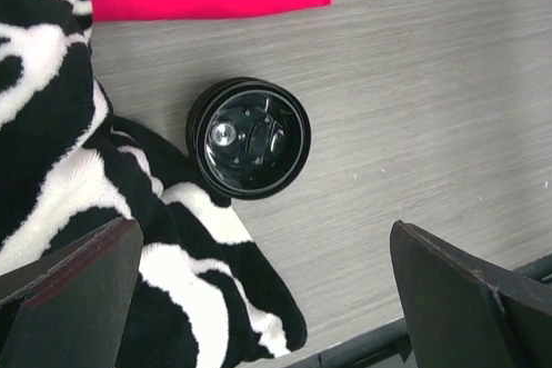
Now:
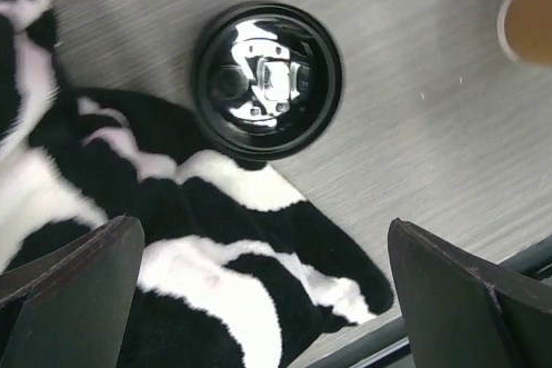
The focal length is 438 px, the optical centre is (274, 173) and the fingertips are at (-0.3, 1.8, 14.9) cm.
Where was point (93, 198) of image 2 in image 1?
[125, 196]
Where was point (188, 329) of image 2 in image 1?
[166, 318]
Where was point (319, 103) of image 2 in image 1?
[288, 163]
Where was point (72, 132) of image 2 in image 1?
[112, 143]
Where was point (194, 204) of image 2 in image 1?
[177, 222]
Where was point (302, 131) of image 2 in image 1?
[269, 183]
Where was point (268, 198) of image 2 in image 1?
[225, 233]
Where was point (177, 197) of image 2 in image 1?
[166, 213]
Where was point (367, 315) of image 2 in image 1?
[284, 349]
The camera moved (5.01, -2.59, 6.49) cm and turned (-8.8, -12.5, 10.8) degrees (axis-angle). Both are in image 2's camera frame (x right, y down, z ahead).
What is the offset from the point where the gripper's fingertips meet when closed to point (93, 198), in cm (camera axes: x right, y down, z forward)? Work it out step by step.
In image 1: (125, 196)
Lens distortion: small
With the camera's turn undone = (125, 196) rotated by (8.8, 12.5, -10.8) degrees = (226, 147)
Parallax in x = 226 − 93 = 133 px
Pixels from centre = 226 − 274 = -48 px
Depth = (focal length × move right − pixels from centre × move ahead) ÷ parallax = (438 × 5.01 − (-48) × 6.49) ÷ 133 = (2194.38 − (-311.52)) ÷ 133 = 2505.9 ÷ 133 = 18.8 cm
Right of the camera = (x − centre x) × depth ÷ focal length = (93 − 274) × 18.8 ÷ 438 = -7.8 cm
Down from the camera = (y − centre y) × depth ÷ focal length = (198 − 173) × 18.8 ÷ 438 = 1.1 cm
From the fingertips = (right, down, depth) − fingertips = (-7.8, 1.1, 18.8) − (-0.3, 1.8, 14.9) = (-7.5, -0.7, 3.9) cm
Between the fingers? no
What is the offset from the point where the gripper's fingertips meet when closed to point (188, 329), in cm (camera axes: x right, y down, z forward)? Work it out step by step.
In image 1: (166, 318)
Lens distortion: small
With the camera's turn undone = (166, 318) rotated by (8.8, 12.5, -10.8) degrees = (286, 252)
Parallax in x = 286 − 188 = 98 px
Pixels from centre = 286 − 274 = 12 px
Depth = (focal length × move right − pixels from centre × move ahead) ÷ parallax = (438 × 5.01 − 12 × 6.49) ÷ 98 = (2194.38 − 77.88) ÷ 98 = 2116.5 ÷ 98 = 21.6 cm
Right of the camera = (x − centre x) × depth ÷ focal length = (188 − 274) × 21.6 ÷ 438 = -4.2 cm
Down from the camera = (y − centre y) × depth ÷ focal length = (329 − 173) × 21.6 ÷ 438 = 7.7 cm
From the fingertips = (right, down, depth) − fingertips = (-4.2, 7.7, 21.6) − (-0.3, 1.8, 14.9) = (-3.9, 5.9, 6.7) cm
Between the fingers? no
